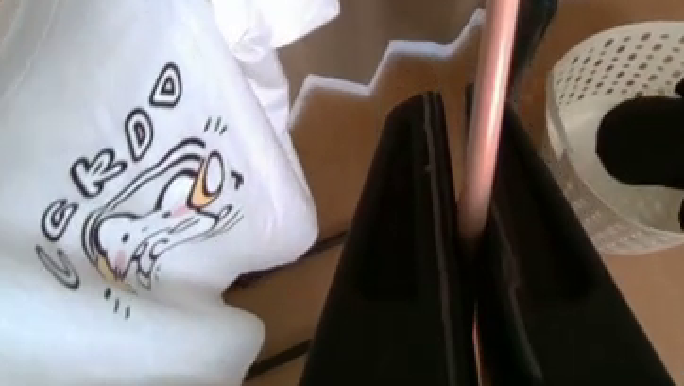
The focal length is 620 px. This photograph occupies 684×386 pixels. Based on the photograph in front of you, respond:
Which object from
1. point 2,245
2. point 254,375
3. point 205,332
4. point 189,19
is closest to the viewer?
point 2,245

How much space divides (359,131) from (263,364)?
49.3 centimetres

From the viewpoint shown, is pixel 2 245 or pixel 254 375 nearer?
pixel 2 245

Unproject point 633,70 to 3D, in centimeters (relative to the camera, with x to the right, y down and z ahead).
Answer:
(56.3, -23.4, 111.8)

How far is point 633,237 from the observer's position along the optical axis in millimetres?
976

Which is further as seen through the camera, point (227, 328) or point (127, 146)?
point (227, 328)

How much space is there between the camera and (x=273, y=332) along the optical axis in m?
1.199

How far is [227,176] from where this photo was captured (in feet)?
1.848

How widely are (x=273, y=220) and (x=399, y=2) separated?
55.4cm

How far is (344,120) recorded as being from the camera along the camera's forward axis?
1.308m

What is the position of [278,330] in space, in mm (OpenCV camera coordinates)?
(-115, 254, 1199)

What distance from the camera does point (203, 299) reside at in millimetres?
691

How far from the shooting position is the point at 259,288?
4.021 feet

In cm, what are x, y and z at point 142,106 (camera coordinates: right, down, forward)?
(-12.8, -5.7, 40.8)

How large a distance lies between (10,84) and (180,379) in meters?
0.411

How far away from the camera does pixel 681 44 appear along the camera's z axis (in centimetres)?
102.5

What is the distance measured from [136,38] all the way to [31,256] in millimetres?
141

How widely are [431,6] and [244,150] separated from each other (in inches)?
27.16

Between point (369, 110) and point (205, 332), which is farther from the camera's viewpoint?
point (369, 110)

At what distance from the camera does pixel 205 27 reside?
1.486ft

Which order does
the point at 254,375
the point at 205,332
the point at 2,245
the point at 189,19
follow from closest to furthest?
1. the point at 2,245
2. the point at 189,19
3. the point at 205,332
4. the point at 254,375

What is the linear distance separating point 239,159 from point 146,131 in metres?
0.161

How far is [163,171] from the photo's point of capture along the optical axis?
457 millimetres
